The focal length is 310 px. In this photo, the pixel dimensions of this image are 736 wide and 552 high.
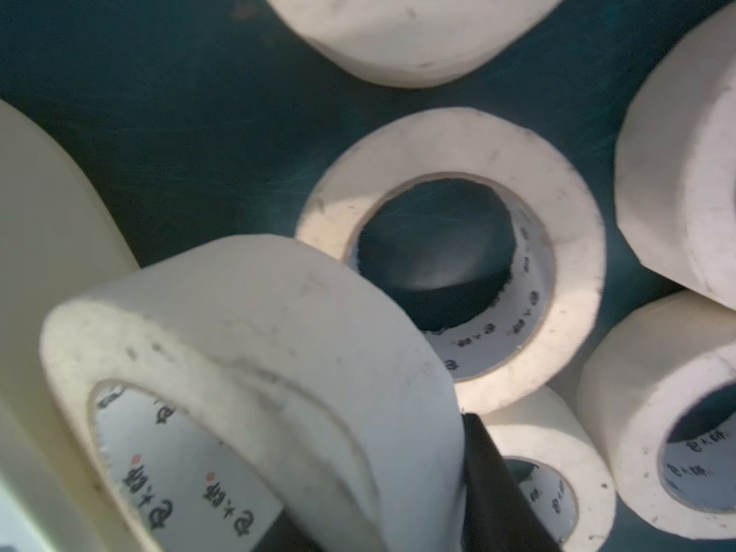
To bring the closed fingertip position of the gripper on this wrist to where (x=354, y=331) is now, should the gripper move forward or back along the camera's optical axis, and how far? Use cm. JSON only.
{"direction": "back", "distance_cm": 3.0}

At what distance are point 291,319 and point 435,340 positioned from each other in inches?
4.33

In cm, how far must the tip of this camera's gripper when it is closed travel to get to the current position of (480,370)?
5.3

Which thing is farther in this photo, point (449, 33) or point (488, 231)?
point (488, 231)

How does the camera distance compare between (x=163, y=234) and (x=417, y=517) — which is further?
(x=163, y=234)

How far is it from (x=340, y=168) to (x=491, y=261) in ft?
0.289

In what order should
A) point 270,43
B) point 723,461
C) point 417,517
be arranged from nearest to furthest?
point 417,517 < point 270,43 < point 723,461

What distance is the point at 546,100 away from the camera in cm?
12.6

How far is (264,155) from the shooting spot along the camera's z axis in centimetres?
14.1

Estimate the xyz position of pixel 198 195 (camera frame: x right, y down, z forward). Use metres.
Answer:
(-0.078, -0.035, 0.149)

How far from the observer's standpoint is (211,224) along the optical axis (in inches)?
6.04

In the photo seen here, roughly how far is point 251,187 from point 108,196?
0.221ft

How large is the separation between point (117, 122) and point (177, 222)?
45mm

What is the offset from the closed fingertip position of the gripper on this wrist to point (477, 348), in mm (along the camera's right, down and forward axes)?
(43, -17, 44)

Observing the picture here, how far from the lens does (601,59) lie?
0.120 metres

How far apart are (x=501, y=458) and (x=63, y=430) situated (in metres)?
0.117

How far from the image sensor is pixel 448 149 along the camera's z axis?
102mm

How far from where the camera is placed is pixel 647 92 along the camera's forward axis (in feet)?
0.383

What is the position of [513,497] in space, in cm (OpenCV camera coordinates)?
(3.3, 4.6, 6.8)

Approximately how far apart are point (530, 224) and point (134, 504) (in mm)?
157

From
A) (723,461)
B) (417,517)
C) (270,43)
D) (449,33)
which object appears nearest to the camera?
(417,517)

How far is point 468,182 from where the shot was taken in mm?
139

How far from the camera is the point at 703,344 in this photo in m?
0.119

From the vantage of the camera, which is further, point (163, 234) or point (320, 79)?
point (163, 234)

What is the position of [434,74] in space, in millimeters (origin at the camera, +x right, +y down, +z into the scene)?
(24, -66, 105)

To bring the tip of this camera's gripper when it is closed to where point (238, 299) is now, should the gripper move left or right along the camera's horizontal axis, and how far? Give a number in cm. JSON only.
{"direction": "left", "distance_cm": 3.2}

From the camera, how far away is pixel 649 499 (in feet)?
0.467
